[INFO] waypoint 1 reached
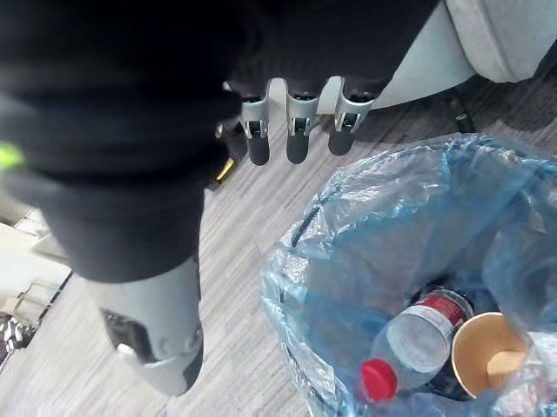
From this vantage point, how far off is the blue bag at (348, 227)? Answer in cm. 23.4 cm
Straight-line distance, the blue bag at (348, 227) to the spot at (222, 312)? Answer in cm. 70.1 cm
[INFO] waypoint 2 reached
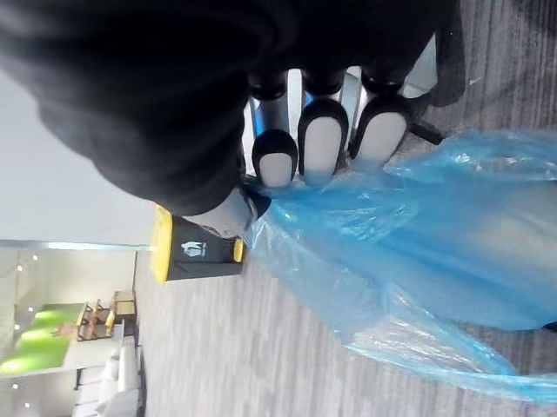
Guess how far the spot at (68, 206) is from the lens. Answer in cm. 128.5 cm
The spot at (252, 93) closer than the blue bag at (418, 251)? yes
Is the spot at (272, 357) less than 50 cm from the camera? no
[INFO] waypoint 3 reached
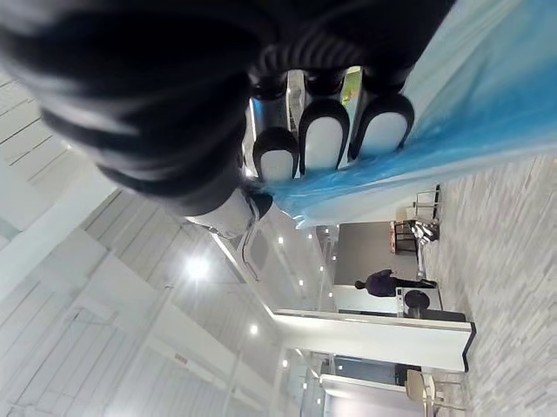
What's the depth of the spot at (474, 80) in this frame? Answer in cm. 8.7 cm
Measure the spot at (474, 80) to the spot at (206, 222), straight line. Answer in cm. 10.2 cm
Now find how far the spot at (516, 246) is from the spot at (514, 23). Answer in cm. 228.2 cm
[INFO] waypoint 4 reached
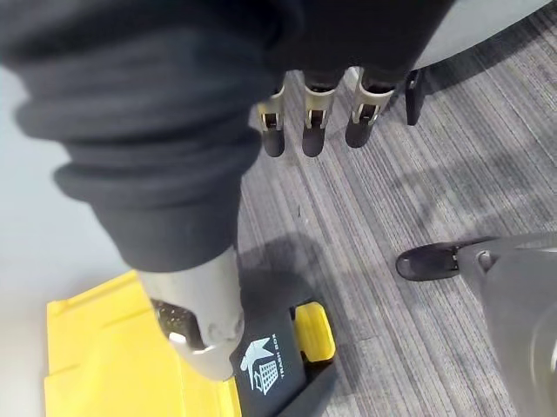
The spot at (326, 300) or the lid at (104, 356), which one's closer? the lid at (104, 356)
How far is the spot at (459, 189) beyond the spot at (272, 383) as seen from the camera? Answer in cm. 15.3 cm
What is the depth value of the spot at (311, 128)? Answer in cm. 16.3 cm
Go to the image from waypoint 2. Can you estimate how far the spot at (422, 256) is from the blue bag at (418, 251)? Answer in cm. 0.5 cm
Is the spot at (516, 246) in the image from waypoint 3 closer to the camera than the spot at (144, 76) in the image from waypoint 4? no
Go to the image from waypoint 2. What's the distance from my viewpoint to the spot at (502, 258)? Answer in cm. 16.3 cm
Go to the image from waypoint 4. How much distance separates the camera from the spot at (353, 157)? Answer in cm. 64.9 cm
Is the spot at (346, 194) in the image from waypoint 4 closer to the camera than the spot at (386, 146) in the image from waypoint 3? no
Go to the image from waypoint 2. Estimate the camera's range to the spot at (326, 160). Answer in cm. 9.9 cm
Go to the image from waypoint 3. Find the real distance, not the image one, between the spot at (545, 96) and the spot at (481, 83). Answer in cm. 1.8 cm
